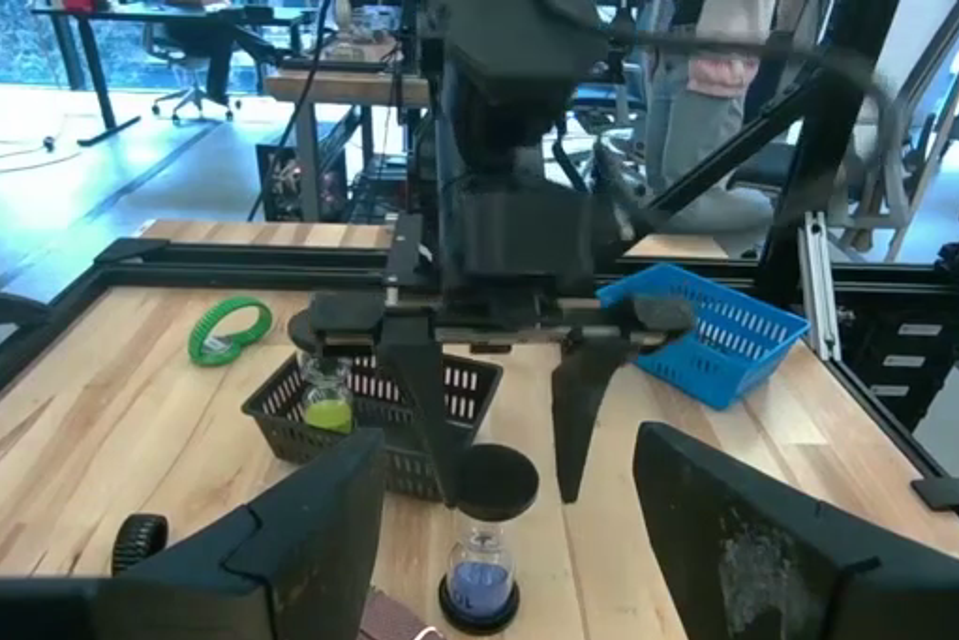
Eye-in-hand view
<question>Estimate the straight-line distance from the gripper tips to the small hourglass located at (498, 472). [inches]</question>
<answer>7.6 in</answer>
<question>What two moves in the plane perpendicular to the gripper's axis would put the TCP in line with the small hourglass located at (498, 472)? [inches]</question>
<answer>right: 0.3 in, down: 4.2 in</answer>
